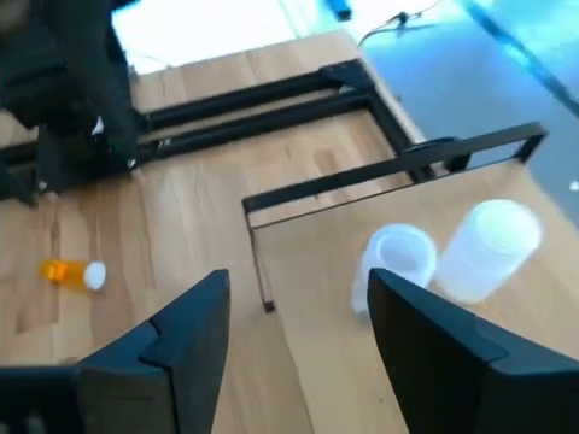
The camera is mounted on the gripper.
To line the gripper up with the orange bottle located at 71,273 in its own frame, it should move 9 inches to the left and 6 inches down.
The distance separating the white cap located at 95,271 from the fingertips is 14 inches.
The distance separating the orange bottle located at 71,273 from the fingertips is 15 inches.
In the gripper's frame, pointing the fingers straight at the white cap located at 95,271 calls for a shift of 7 inches to the left and 5 inches down.
